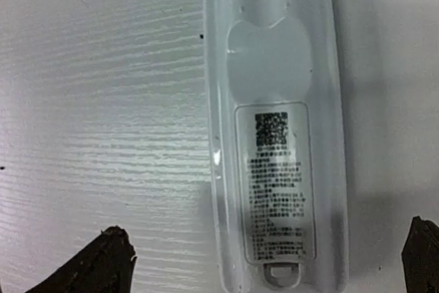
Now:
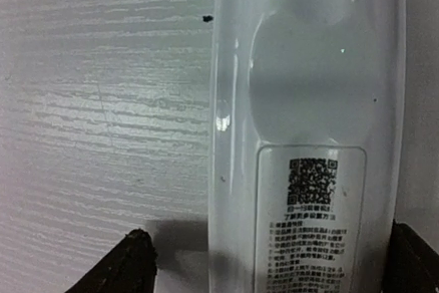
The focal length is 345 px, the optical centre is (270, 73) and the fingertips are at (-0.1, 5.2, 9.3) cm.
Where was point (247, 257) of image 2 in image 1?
[235, 194]
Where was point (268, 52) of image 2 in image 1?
[236, 48]
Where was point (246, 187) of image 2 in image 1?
[230, 139]
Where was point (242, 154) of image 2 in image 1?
[226, 118]
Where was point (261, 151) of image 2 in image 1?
[236, 110]
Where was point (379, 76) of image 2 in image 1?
[311, 55]
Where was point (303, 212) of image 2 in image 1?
[269, 151]
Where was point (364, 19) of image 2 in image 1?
[295, 18]
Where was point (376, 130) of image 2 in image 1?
[315, 93]
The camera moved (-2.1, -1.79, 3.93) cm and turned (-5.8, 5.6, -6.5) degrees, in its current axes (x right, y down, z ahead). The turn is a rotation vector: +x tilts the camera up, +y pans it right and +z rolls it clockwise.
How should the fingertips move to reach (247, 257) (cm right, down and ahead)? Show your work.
Match in image 1: (235, 194)
Lens distortion: too large to triangulate
Depth ≈ 7.3 cm
Right of the camera ≈ -0.5 cm
Down from the camera ≈ 4.3 cm
Offset = (right, down, depth) - fingertips = (-0.5, 4.3, 7.3) - (-0.1, 5.2, 9.3) = (-0.4, -0.9, -2.0) cm
Would the fingertips close on that exact spot? maybe
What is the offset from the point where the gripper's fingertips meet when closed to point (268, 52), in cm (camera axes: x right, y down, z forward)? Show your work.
Match in image 1: (236, 48)
Lens distortion: small
With the camera's turn undone = (236, 48) rotated by (5.8, -5.6, 6.5) degrees = (206, 6)
Disparity in x = 206 - 268 = -62 px
Pixels from centre = 206 - 270 = -64 px
Depth = (focal length * move right - pixels from centre * move ahead) / disparity = (345 * (-2.1) - (-64) * 3.93) / (-62) = (-724.5 - (-251.52)) / (-62) = -472.98 / (-62) = 7.6 cm
Right of the camera = (x - centre x) * depth / focal length = (268 - 270) * 7.6 / 345 = 0.0 cm
Down from the camera = (y - centre y) * depth / focal length = (52 - 73) * 7.6 / 345 = -0.5 cm
Offset = (right, down, depth) - fingertips = (0.0, -0.5, 7.6) - (-0.1, 5.2, 9.3) = (0.1, -5.7, -1.7) cm
Would the fingertips close on that exact spot? no
